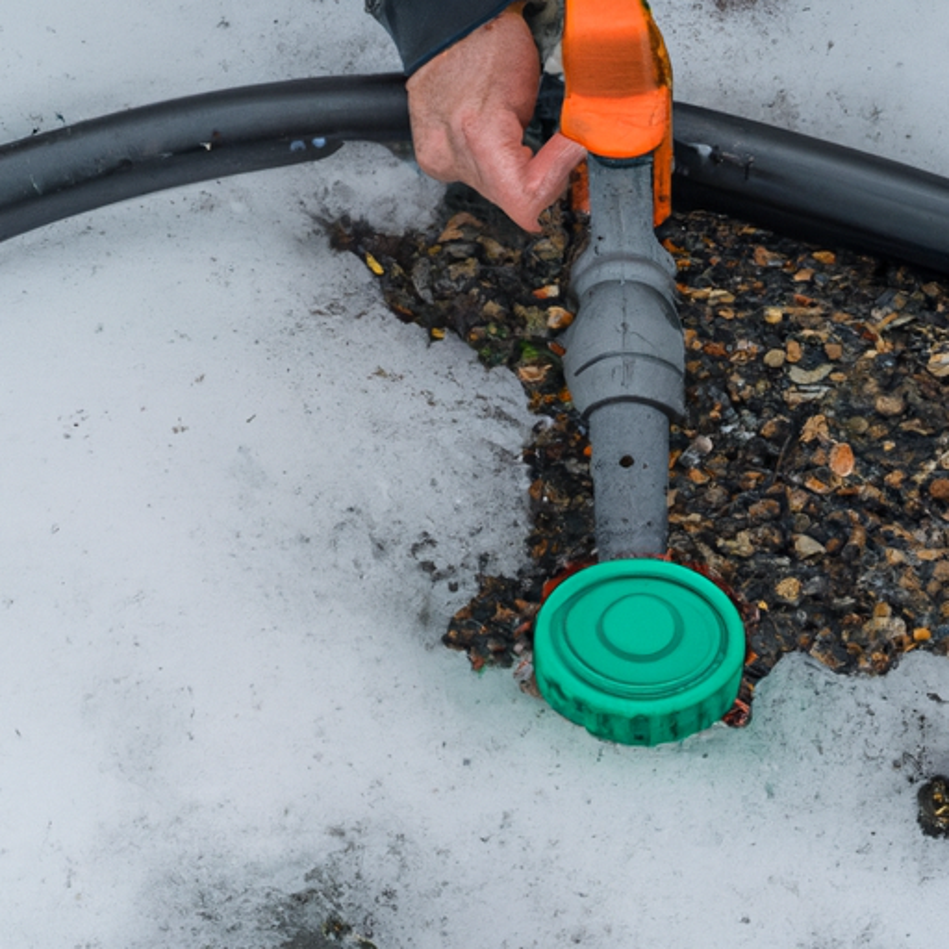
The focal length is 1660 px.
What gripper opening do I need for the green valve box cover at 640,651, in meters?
0.115 m
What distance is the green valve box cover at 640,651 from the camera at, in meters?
0.903 m
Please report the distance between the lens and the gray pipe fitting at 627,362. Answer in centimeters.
97.6 cm
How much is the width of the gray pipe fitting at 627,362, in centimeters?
7.0 cm
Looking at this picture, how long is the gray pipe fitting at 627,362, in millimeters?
230 mm
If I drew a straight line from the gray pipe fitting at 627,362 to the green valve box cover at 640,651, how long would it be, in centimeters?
17.8 cm
